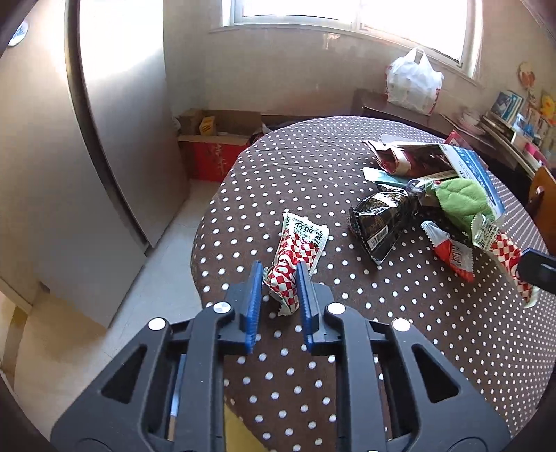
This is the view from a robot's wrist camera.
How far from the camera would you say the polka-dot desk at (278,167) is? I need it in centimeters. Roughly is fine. 23 cm
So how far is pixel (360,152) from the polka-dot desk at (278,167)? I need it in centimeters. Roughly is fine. 11 cm
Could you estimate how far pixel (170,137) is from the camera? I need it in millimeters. 884 mm
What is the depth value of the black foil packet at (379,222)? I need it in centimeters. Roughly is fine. 15 cm
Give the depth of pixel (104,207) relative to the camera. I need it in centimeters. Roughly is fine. 57 cm
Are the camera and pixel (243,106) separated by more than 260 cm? no
